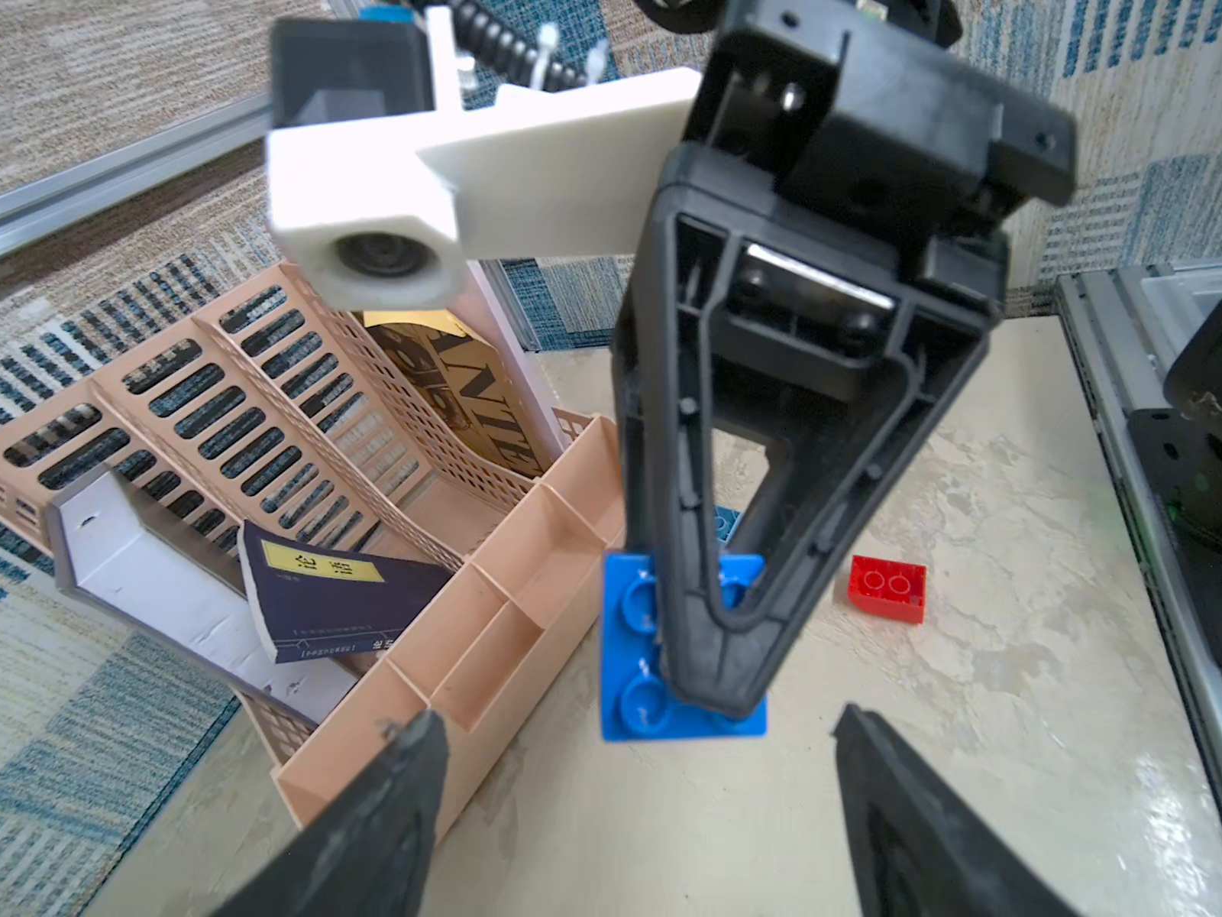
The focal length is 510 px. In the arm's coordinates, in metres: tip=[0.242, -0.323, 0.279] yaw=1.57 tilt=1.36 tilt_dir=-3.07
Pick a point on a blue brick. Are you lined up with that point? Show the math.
Blue brick: pixel (631, 636)
Where the gripper would land if it went straight down: (652, 735)
Error right in the image: about 0.000 m
Error up in the image: about 0.013 m
Image right, in the arm's axes = (cos(yaw), sin(yaw)) = (cos(1.57), sin(1.57)) = (0.001, 1.000)
Image up, in the arm's axes = (-sin(yaw), cos(yaw)) = (-1.000, 0.001)
Move = error right * image right + error up * image up = 0.000 * (0.001, 1.000) + 0.013 * (-1.000, 0.001) = (-0.013, 0.000) m
New position = tip + move = (0.242, -0.323) + (-0.013, 0.000) = (0.229, -0.323) m
Distance to move = sqrt((-0.013)^2 + 0.000^2) = 0.013 m
Lined up (within 0.02 m)? 0.013 < 0.02, so yes
